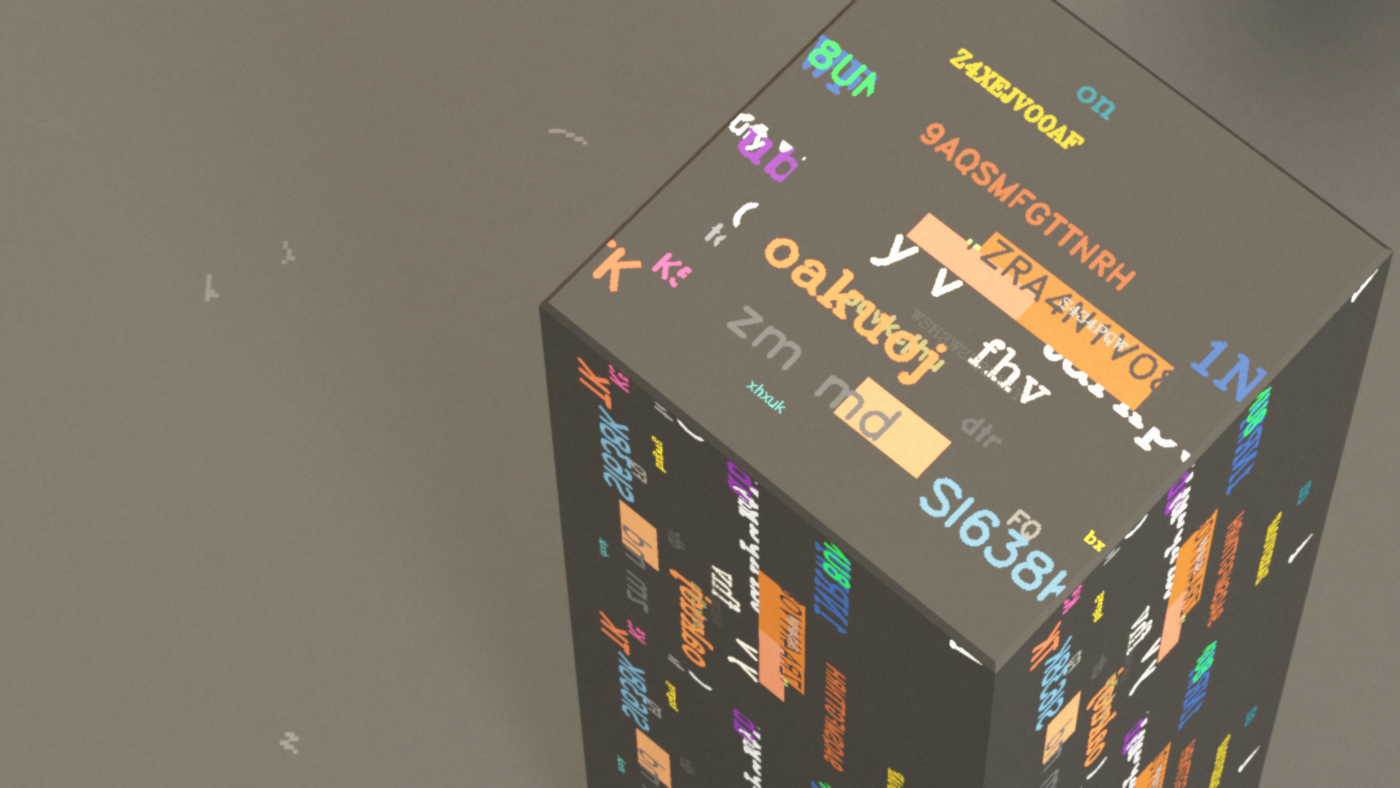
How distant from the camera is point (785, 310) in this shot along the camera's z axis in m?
0.538

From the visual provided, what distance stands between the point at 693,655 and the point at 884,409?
0.073 meters

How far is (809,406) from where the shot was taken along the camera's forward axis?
53.2cm

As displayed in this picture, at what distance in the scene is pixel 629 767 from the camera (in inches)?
25.70

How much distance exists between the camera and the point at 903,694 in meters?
0.546

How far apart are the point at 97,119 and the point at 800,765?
9.37 inches

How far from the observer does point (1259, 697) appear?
25.58 inches

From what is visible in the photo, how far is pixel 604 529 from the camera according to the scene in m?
0.583

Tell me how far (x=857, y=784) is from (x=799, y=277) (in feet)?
0.252

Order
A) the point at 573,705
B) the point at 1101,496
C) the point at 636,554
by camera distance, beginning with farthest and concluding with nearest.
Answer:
the point at 573,705 > the point at 636,554 > the point at 1101,496

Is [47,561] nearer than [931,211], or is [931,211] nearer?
[931,211]

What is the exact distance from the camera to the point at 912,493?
0.527 meters

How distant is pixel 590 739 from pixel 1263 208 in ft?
0.516

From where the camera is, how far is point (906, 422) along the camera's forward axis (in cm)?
53.1

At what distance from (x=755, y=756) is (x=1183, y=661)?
58 mm

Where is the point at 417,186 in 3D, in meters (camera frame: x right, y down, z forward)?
(-0.047, -0.035, 0.774)

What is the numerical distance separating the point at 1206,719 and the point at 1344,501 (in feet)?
0.406

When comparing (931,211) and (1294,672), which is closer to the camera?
(931,211)

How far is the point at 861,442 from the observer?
1.740ft

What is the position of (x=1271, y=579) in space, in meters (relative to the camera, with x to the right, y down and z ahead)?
(0.075, 0.024, 0.605)

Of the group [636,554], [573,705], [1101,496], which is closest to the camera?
[1101,496]

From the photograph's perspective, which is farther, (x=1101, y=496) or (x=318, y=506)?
(x=318, y=506)

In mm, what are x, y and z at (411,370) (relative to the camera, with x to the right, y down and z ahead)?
(-47, -4, 759)
